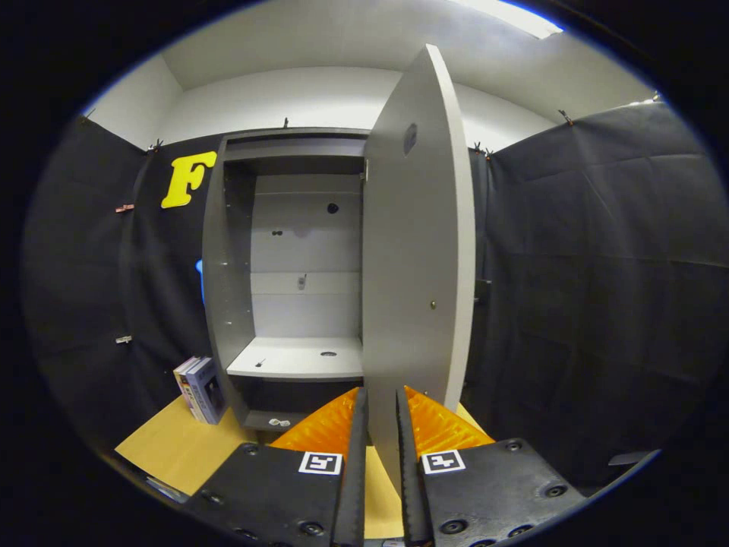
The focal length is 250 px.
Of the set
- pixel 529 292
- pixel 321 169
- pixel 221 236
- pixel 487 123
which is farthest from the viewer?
pixel 487 123

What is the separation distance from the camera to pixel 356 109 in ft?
3.251

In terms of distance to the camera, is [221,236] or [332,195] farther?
[332,195]

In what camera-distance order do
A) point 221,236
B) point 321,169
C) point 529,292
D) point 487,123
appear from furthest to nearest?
point 487,123 → point 529,292 → point 321,169 → point 221,236

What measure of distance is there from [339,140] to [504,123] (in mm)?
1323

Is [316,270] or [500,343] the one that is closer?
[316,270]

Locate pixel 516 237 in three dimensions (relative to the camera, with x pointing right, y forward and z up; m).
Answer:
(0.644, 0.910, 0.185)

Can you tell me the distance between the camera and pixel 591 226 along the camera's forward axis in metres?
0.542

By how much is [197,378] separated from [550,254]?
1269mm

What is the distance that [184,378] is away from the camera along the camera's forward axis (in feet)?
1.698

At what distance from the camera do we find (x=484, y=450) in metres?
0.056

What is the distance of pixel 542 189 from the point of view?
75.2cm

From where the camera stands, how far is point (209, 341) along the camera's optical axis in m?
0.854

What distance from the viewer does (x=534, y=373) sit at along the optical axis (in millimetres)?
721

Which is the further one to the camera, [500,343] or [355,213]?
[500,343]

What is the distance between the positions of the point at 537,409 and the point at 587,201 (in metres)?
0.910

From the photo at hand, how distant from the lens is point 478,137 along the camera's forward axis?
1.067 meters

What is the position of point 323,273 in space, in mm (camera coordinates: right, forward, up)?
(-125, 759, -1)

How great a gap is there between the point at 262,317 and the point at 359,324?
1.034ft

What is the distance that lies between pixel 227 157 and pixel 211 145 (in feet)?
2.275

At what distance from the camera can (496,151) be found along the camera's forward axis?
3.507ft

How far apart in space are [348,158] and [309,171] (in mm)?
204

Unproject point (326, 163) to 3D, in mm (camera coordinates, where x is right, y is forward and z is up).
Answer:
(-104, 596, 333)
